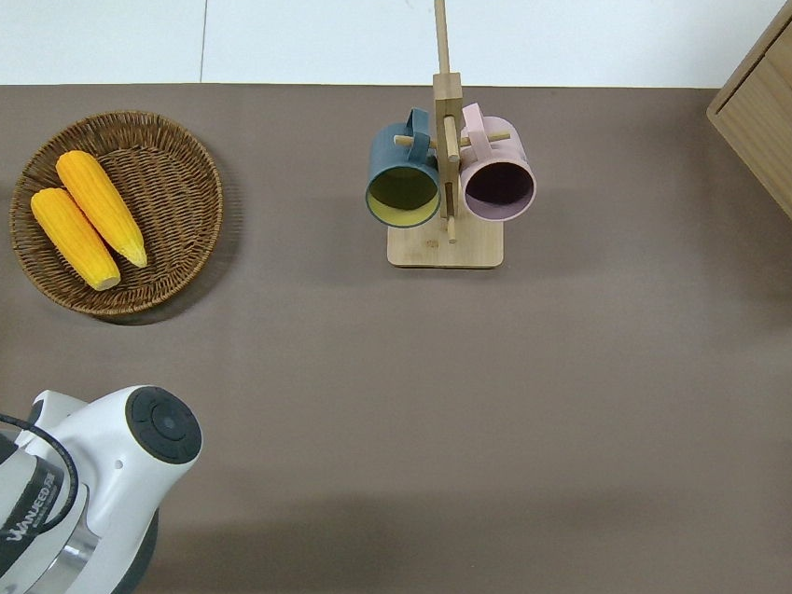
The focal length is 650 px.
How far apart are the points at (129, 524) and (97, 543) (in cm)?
2.3
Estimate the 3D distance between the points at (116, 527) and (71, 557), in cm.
3.2
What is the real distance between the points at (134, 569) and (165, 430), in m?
0.10
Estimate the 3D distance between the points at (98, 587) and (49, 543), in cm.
4.6
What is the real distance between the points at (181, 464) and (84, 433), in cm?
7.3
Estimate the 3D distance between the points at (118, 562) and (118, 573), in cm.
0.7
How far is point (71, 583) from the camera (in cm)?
43.0
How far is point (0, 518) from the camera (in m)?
0.40
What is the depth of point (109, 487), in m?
0.46
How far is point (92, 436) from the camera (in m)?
0.48
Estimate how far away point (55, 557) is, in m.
0.42
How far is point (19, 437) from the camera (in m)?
0.56
